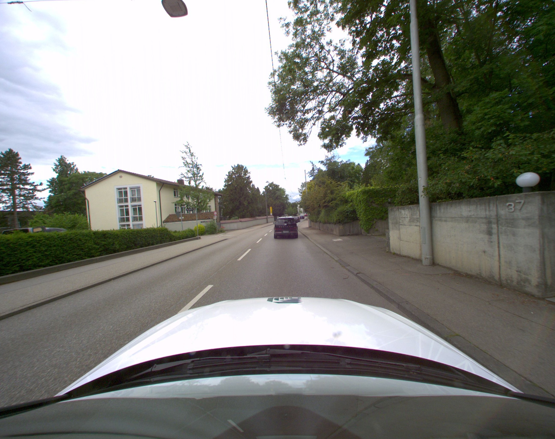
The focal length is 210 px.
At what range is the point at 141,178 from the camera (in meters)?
32.1

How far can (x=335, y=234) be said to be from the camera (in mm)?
15130

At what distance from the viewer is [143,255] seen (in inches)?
418

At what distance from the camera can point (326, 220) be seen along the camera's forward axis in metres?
17.1

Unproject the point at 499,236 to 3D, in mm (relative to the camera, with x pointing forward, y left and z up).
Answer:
(3706, -3889, -324)

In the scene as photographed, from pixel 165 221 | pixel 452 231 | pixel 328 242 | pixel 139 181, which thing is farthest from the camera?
pixel 139 181

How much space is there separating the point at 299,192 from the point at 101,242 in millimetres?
63988

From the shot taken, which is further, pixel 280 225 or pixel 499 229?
pixel 280 225

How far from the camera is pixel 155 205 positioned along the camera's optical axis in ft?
105

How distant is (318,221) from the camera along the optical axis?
22540 millimetres

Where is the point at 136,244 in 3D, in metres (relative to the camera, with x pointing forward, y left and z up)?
(12.68, 8.83, -1.56)

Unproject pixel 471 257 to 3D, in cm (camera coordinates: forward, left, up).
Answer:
(428, -392, -80)

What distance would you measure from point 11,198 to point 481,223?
71.7 meters

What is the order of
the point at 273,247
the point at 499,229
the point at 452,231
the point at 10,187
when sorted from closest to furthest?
the point at 499,229 < the point at 452,231 < the point at 273,247 < the point at 10,187

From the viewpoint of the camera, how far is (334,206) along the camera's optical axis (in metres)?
15.8

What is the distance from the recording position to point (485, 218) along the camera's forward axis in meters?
3.93

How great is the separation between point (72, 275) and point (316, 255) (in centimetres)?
837

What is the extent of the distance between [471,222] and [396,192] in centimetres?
331

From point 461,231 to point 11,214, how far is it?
75577 mm

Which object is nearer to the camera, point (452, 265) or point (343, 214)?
point (452, 265)

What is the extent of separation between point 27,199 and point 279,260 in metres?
62.9

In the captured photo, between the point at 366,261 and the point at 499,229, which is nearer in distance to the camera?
the point at 499,229

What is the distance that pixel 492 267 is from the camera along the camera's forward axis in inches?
152
